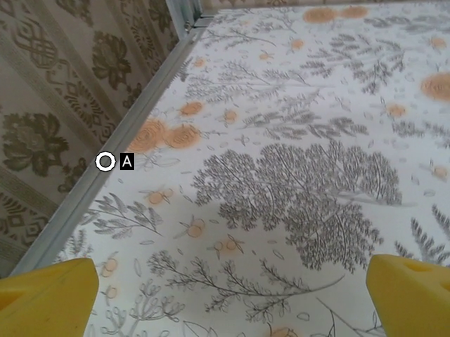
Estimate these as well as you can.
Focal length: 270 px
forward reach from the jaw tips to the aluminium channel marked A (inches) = 7.4
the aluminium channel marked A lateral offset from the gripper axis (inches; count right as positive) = -5.1
